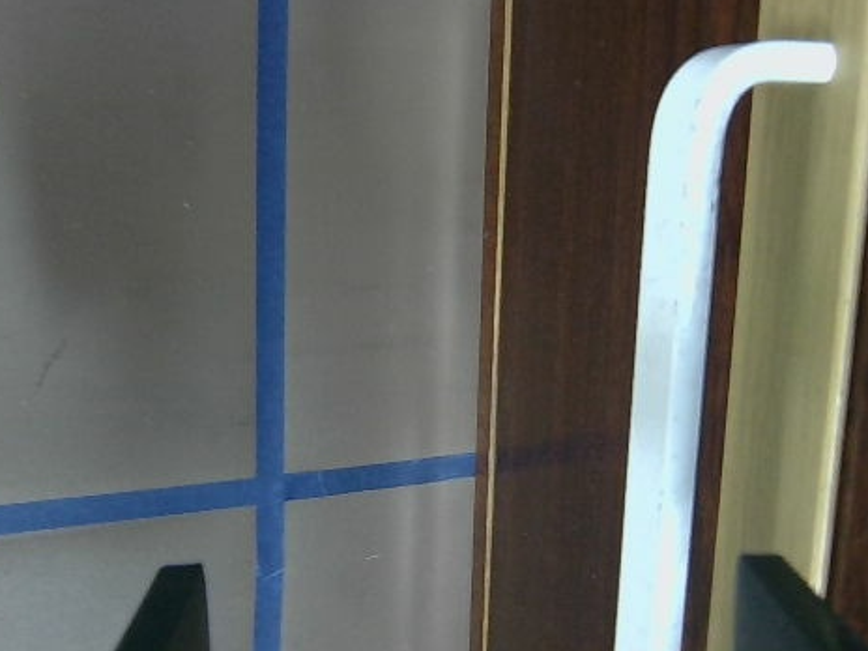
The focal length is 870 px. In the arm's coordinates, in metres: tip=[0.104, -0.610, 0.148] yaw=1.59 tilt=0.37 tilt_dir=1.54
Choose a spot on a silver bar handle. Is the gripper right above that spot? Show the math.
Silver bar handle: at (670, 376)
Spot straight below the gripper: (278, 382)
Gap right in the picture ≈ 0.041 m
Gap up in the picture ≈ 0.035 m
Picture right, in the arm's axes = (cos(yaw), sin(yaw)) = (cos(1.59), sin(1.59)) = (-0.019, 1.000)
Picture up, in the arm's axes = (-sin(yaw), cos(yaw)) = (-1.000, -0.019)
Move = gap right · picture right + gap up · picture up = 0.041 · (-0.019, 1.000) + 0.035 · (-1.000, -0.019) = (-0.036, 0.040) m
New position = tip + move = (0.104, -0.610) + (-0.036, 0.040) = (0.068, -0.570) m
Length of the move = √((-0.036)² + 0.040²) = 0.054 m
Lined up (within 0.02 m)? 0.054 ≥ 0.02, so no
